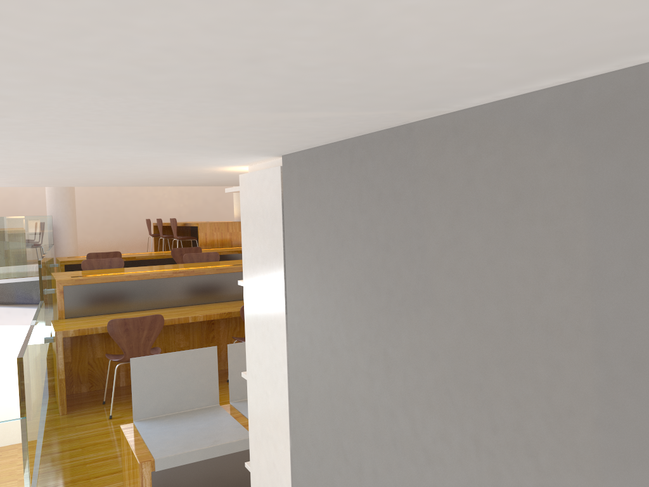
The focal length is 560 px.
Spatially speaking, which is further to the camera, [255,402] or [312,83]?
[255,402]

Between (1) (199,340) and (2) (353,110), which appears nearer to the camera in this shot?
(2) (353,110)

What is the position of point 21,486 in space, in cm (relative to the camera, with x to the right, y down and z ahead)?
(-138, 111, 256)

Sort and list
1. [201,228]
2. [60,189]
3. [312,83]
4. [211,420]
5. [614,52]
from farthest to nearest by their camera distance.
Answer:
[60,189], [201,228], [211,420], [312,83], [614,52]

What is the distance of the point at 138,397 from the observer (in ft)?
9.52

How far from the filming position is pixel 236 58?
1.97 feet

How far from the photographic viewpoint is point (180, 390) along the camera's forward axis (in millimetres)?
3004

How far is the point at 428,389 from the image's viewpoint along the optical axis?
1.07 metres

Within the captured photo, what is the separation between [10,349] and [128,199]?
11.5ft

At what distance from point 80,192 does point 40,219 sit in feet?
12.5

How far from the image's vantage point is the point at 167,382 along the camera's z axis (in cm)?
297

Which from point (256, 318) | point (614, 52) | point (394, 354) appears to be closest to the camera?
point (614, 52)

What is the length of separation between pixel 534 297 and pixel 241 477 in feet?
8.99

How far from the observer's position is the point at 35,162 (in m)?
1.59

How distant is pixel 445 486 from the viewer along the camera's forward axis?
40.8 inches

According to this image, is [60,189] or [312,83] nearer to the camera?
[312,83]

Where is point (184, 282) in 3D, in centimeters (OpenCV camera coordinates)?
(-123, 34, 494)

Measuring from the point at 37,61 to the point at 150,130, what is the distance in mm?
482

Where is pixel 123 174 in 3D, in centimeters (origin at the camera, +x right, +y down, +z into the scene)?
(-75, -26, 211)

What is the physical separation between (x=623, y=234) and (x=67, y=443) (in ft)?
12.0

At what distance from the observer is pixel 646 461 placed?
697 millimetres

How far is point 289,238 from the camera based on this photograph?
158 cm

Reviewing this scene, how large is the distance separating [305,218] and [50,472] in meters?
2.55
